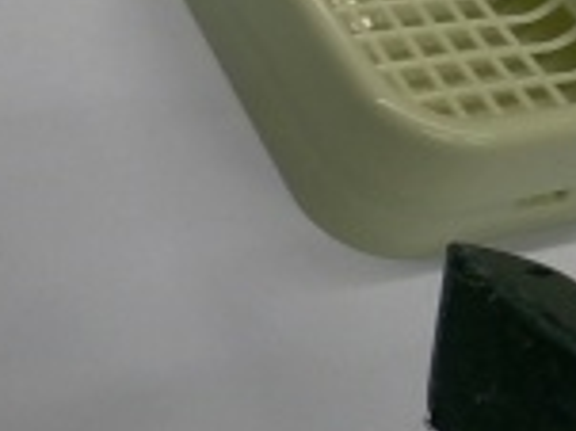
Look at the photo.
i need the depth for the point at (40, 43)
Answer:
19 cm.
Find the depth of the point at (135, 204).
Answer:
17 cm.
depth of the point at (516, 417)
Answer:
9 cm.
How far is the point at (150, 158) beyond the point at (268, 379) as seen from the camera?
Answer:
2 cm.
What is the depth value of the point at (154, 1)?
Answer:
21 cm.
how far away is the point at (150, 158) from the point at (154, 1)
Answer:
5 cm.
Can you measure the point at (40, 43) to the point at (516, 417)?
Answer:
14 cm.
